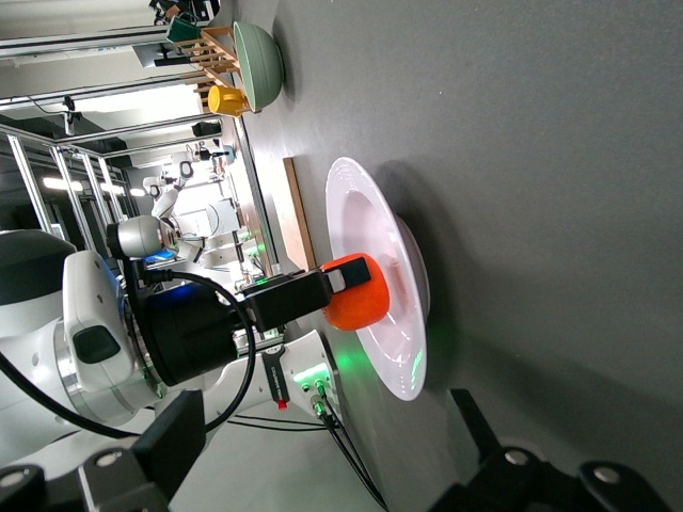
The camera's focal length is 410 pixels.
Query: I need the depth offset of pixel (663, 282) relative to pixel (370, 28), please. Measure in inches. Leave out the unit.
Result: -6.8
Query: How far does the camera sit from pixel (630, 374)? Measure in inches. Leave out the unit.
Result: 6.5
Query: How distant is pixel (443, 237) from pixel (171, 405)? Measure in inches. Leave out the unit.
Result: 8.1
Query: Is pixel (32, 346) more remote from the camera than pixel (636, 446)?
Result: Yes.
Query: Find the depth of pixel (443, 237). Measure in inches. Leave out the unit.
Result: 11.3
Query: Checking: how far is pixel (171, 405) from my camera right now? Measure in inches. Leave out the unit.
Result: 5.3
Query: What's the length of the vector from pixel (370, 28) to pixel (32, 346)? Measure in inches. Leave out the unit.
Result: 13.8
